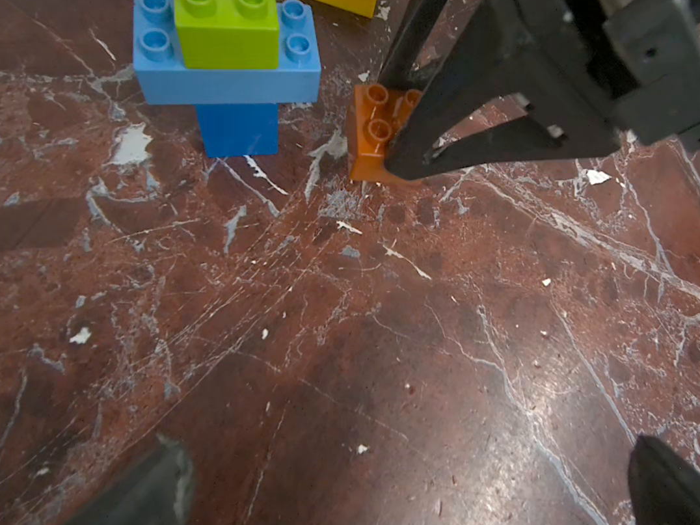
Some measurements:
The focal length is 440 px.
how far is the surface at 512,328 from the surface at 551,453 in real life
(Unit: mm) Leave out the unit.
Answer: 53
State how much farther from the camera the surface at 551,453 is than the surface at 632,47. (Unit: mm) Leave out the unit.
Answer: 117
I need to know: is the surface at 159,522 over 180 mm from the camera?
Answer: no
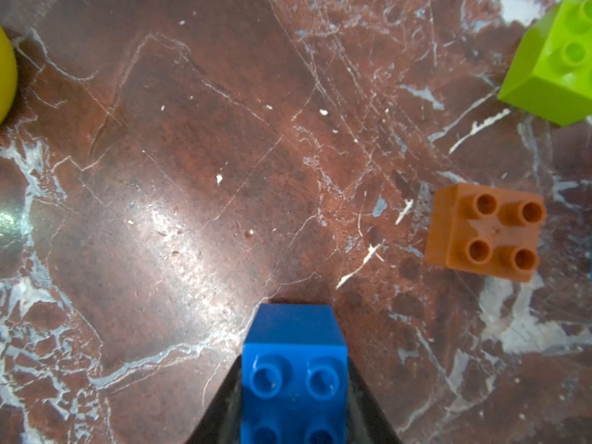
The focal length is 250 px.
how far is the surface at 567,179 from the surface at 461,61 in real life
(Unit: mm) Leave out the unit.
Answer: 69
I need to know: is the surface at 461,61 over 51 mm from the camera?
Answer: yes
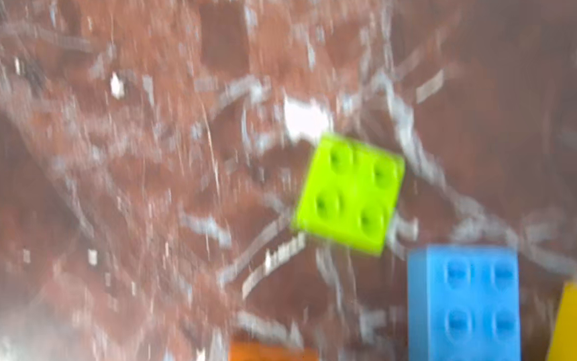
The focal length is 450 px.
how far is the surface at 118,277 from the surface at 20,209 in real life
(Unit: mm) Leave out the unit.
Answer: 47
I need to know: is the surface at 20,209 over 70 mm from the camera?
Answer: yes
